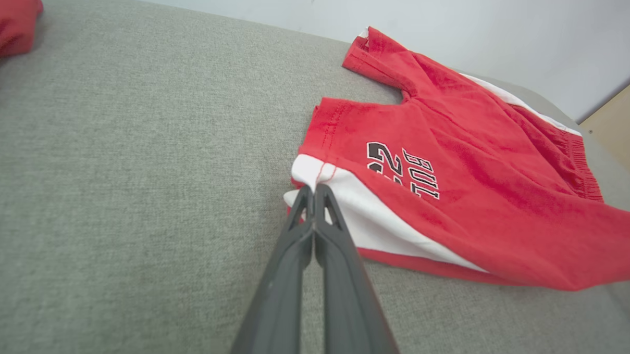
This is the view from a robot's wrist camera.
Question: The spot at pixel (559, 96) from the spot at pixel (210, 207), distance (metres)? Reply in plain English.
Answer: The estimated distance from the spot at pixel (210, 207) to the spot at pixel (559, 96) is 1.179 m.

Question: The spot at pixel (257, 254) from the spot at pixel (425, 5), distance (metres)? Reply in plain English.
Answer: The estimated distance from the spot at pixel (425, 5) to the spot at pixel (257, 254) is 0.582 m.

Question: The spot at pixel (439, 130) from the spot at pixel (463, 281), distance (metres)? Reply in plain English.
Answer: The estimated distance from the spot at pixel (463, 281) to the spot at pixel (439, 130) is 0.118 m.

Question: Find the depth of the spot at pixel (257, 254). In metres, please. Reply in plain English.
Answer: The z-distance from the camera to the spot at pixel (257, 254) is 0.115 m.

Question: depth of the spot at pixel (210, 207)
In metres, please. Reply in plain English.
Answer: The range from the camera to the spot at pixel (210, 207) is 0.119 m.

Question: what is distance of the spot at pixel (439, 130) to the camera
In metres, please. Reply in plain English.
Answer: The depth of the spot at pixel (439, 130) is 0.209 m.

